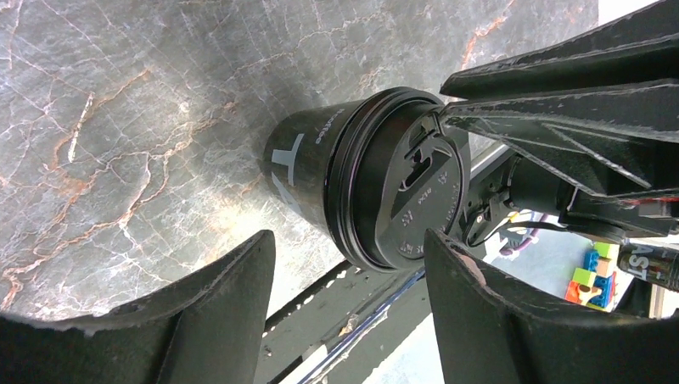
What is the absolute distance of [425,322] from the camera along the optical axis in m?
0.373

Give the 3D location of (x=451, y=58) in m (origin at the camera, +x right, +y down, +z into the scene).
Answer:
(0.101, -0.120, 0.325)

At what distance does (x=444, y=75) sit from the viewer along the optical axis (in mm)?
323

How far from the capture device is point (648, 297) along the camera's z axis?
1099 mm

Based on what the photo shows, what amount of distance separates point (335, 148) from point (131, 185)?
113 millimetres

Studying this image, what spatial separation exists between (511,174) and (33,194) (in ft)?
1.297

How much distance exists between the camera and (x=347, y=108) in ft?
0.584

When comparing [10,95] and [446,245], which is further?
[10,95]

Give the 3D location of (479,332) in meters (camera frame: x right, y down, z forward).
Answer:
(0.032, 0.032, 0.083)

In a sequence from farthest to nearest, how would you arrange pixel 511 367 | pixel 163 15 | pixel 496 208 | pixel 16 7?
1. pixel 496 208
2. pixel 163 15
3. pixel 16 7
4. pixel 511 367

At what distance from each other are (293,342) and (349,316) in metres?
0.054

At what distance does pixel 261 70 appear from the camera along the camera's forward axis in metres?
0.224

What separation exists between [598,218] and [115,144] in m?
0.368

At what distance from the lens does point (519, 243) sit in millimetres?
458

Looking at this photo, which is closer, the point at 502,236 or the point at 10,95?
the point at 10,95

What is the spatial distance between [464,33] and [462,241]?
203mm

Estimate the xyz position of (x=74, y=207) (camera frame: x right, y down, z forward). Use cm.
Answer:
(-12.9, 0.7, 18.1)

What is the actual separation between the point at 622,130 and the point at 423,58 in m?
0.219

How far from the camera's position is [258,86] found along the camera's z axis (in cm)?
22.4

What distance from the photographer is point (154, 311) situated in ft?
0.242

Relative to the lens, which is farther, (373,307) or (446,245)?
(373,307)

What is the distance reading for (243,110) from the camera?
0.222 meters

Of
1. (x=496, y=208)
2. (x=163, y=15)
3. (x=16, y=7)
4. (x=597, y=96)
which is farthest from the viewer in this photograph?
(x=496, y=208)
